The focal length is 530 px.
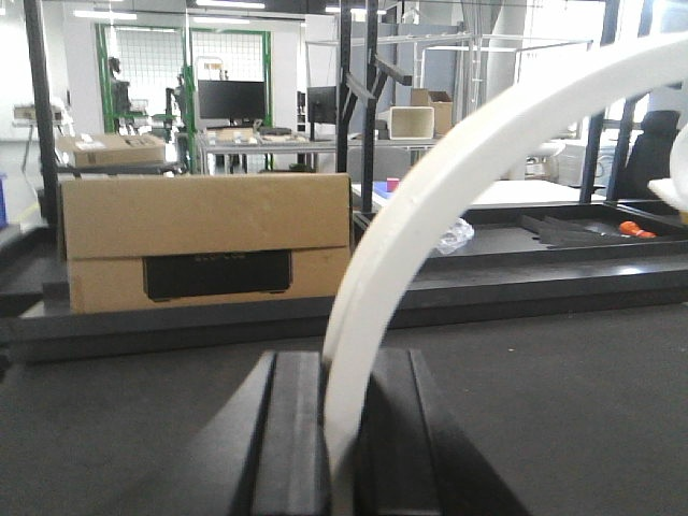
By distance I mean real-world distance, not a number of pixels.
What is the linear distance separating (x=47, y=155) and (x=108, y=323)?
1082 millimetres

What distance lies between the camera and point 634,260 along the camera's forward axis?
1423mm

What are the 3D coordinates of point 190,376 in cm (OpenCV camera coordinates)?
(-21.9, 22.0, 83.7)

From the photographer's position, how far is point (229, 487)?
0.230 ft

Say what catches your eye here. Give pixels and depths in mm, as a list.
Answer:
- PVC pipe (360, 324): 86 mm
- brown carton (205, 242): 900 mm

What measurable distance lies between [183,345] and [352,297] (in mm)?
889

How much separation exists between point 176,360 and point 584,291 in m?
0.789

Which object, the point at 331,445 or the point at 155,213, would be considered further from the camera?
the point at 155,213

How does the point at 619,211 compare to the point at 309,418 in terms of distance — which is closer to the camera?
the point at 309,418

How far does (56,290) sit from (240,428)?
119.1 centimetres

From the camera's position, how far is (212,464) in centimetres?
7.4

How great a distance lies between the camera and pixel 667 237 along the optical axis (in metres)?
1.744

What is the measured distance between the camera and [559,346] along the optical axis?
3.133 ft

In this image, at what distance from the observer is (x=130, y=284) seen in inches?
34.95

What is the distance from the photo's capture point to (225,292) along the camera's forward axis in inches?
36.44

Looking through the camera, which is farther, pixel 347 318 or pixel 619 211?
pixel 619 211

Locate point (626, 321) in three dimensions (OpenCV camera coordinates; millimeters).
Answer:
(579, 171, 1065)

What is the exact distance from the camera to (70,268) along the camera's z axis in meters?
0.856
